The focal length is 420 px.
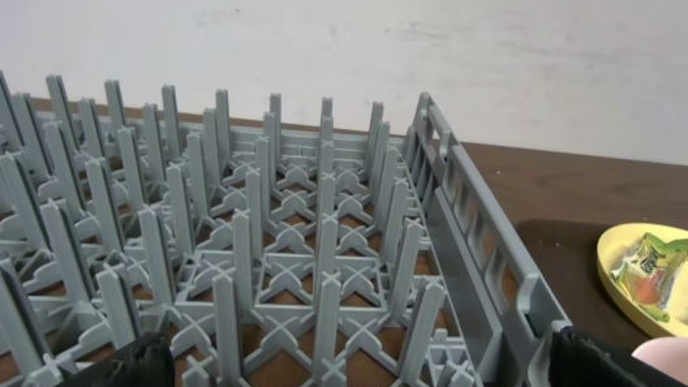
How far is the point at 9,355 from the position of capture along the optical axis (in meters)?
0.262

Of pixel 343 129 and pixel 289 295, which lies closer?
pixel 289 295

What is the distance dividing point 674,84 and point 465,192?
47.2 centimetres

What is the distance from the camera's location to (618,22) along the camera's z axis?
1.763 feet

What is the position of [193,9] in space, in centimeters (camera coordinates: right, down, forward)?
(-19.1, -23.4, 54.8)

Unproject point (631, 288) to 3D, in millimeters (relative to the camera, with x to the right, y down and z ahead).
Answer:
(246, 81, 349)

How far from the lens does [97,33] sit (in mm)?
565

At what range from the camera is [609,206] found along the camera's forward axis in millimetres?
496

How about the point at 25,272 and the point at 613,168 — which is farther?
the point at 613,168

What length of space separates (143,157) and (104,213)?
0.155 meters

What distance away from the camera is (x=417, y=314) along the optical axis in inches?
8.97

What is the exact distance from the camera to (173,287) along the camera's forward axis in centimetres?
29.4

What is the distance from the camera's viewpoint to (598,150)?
2.066 feet

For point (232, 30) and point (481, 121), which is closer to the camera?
point (232, 30)

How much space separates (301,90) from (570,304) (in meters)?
0.424

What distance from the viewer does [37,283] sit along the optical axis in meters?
0.302

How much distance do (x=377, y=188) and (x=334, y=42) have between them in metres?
0.241

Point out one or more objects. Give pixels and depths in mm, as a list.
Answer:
- grey dishwasher rack [265,254]: 345 mm
